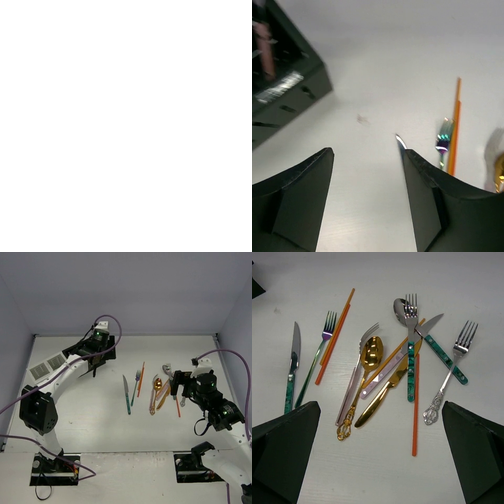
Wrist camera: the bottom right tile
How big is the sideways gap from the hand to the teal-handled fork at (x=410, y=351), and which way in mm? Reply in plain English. The lateral move that lines the hand up with the teal-handled fork at (x=410, y=351) is 58 mm to the right.
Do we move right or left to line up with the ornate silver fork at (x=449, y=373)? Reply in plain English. To line up with the ornate silver fork at (x=449, y=373), the gripper must shift right.
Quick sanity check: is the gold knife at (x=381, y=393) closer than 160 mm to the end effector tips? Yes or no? no
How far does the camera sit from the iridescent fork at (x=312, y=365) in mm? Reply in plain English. From the lens, the iridescent fork at (x=312, y=365) is about 416 mm away.
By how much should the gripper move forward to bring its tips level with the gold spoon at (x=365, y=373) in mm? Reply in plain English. Along where the gripper points, the separation between its tips and the gold spoon at (x=365, y=373) is 184 mm.
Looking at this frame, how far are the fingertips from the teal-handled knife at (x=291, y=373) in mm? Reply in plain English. Distance from the claw tips to the teal-handled knife at (x=291, y=373) is estimated at 322 mm.
